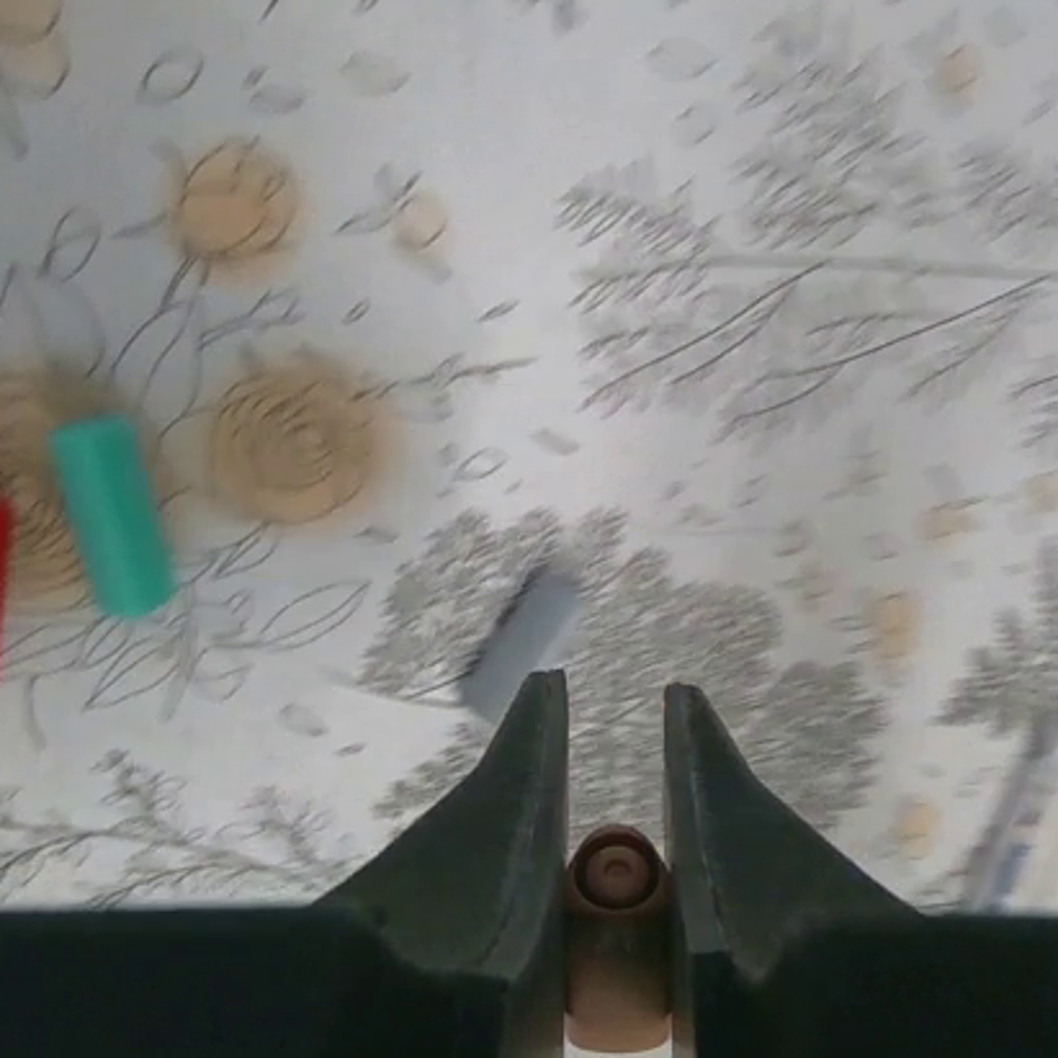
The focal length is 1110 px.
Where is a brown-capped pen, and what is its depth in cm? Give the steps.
Location: (613, 876)
Endpoints: (617, 827), (617, 1051)
Apparent size = 1051 − 827 = 224 px
Actual size ≈ 2.3 cm
Distance from the camera = focal length × actual size ÷ apparent size = 1110 × 2.3 ÷ 224 = 11.4 cm
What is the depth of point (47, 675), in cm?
18.0
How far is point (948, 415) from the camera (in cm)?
24.9
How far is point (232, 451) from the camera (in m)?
0.183
